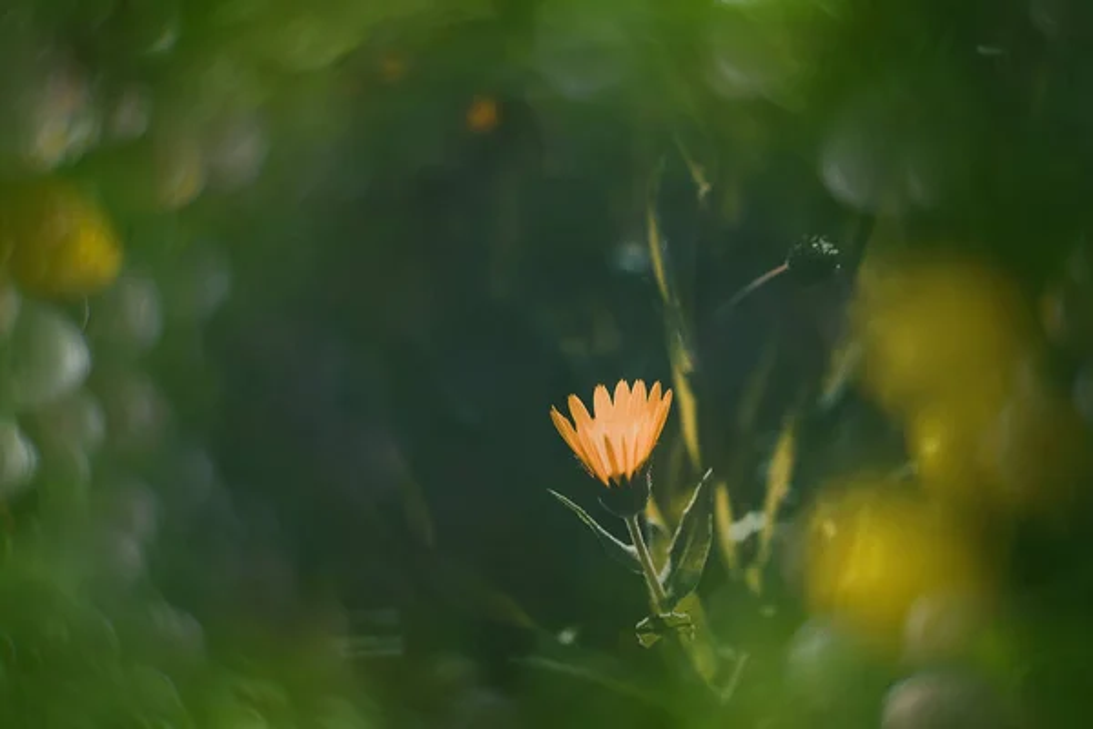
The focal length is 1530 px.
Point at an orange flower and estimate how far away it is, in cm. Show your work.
Location: (614, 429)
Endpoints: (574, 452), (671, 396)
Size in pixels = sqrt((671 - 574)**2 + (452 - 396)**2) = 112 px
Actual size ~ 2.8 cm
Depth = focal length * actual size / size in pixels = 1530 * 2.8 / 112 = 38.2 cm
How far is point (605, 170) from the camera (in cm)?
38.5
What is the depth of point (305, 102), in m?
0.39
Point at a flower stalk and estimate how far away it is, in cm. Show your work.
Location: (647, 567)
Endpoints: (631, 516), (662, 611)
Size in pixels = sqrt((662 - 631)**2 + (611 - 516)**2) = 100 px
Actual size ~ 2.5 cm
Depth = focal length * actual size / size in pixels = 1530 * 2.5 / 100 = 38.2 cm
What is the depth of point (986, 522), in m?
0.38
